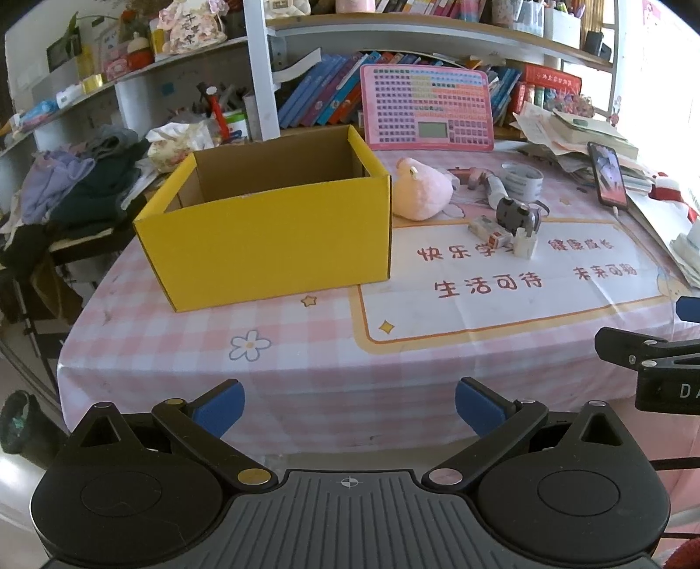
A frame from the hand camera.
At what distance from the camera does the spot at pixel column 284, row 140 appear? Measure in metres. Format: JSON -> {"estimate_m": 0.415}
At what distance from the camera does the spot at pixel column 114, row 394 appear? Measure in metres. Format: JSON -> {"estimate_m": 0.295}
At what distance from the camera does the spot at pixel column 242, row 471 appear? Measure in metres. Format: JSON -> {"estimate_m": 0.062}
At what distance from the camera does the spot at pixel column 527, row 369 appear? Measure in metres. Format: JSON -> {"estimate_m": 0.285}
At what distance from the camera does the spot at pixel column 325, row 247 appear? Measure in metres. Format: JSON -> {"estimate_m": 0.305}
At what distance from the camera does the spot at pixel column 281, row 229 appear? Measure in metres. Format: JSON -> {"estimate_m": 0.284}
